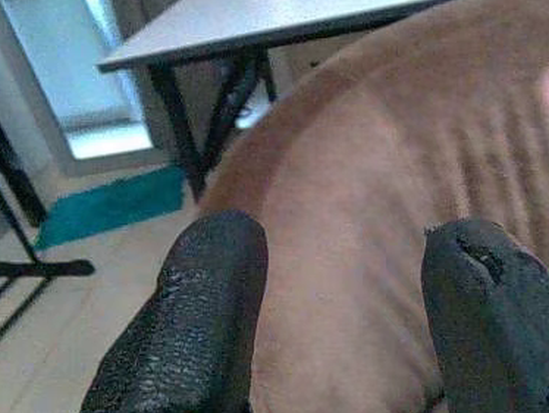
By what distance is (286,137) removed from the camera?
0.578 metres

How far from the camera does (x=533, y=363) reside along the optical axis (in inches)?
2.47

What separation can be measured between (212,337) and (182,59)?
0.807m

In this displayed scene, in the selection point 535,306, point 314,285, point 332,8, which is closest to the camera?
point 535,306

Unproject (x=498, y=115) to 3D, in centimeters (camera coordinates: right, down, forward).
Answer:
(22.2, -9.0, 58.6)

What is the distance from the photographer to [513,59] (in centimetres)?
59.0

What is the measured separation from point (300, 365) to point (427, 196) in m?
0.213

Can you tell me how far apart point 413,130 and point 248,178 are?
17.1 cm

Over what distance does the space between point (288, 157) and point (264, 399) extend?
0.215 metres

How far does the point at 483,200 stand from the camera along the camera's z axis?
23.25 inches

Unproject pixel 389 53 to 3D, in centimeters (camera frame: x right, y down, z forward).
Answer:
(12.0, -15.9, 61.9)

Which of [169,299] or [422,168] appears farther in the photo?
[422,168]

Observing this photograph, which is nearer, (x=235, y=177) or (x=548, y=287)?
(x=548, y=287)

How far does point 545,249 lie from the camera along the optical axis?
59.5 cm

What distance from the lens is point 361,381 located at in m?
0.525

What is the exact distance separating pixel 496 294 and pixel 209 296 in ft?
0.113

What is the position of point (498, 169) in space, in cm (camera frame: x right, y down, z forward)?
(22.2, -3.6, 58.7)

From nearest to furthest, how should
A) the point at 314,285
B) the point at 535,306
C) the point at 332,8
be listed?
the point at 535,306
the point at 314,285
the point at 332,8

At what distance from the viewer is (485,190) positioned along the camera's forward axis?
0.589m

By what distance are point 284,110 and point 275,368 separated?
261 mm

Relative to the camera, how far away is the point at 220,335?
0.066 metres

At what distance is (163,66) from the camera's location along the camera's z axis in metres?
0.877
